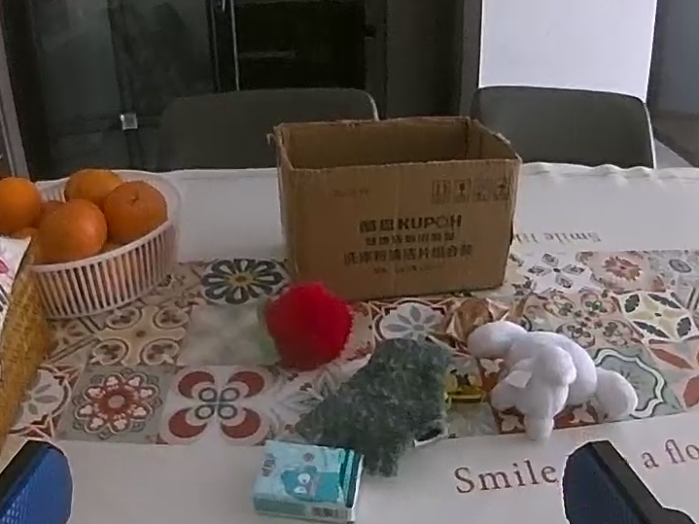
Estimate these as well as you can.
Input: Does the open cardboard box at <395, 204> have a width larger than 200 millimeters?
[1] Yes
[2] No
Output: 1
